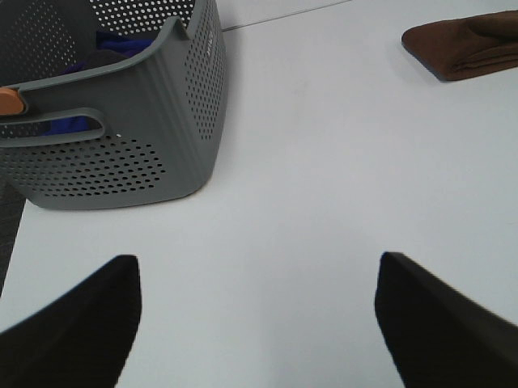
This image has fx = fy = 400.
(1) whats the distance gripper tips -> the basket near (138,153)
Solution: roughly 29.2 cm
